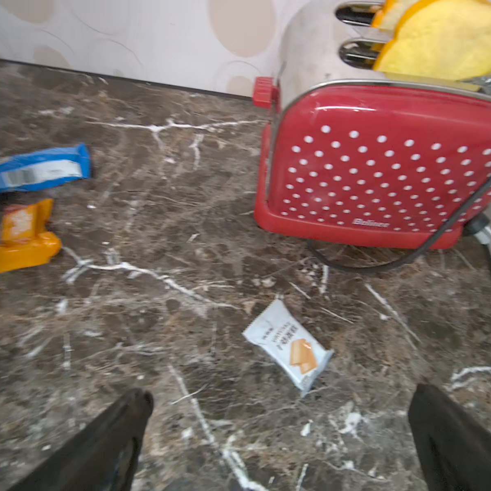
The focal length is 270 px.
Input: Checking alignment with the blue packet at (36, 171): does the arm go left or right?
Output: Left.
Input: What's the image-vertical offset of the blue packet at (36, 171) from the gripper's line in the wrist camera, in cm?
Output: Up: 1.0 cm.
Input: Depth of the red toaster at (388, 159) from the viewer, in cm?
Output: 24.7 cm.
